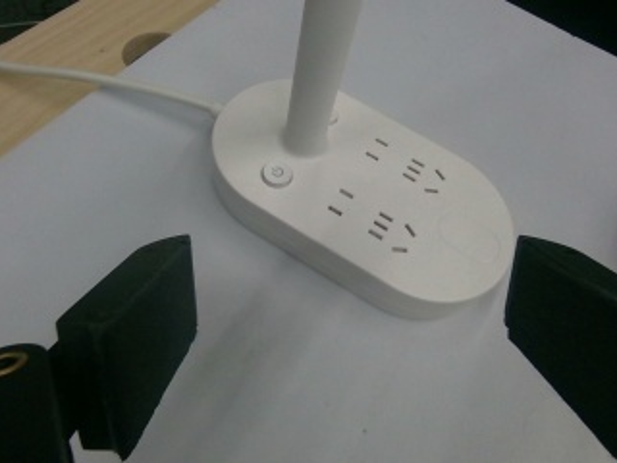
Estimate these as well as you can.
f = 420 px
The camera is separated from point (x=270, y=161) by 0.226 m.
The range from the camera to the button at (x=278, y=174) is 0.220 m.
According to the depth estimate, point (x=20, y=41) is 0.311 m from the camera.
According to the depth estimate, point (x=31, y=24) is 1.264 m from the camera.
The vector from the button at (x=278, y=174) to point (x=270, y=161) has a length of 0.011 m.
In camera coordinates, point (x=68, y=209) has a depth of 0.230 m.
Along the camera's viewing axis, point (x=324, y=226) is 0.212 m out.
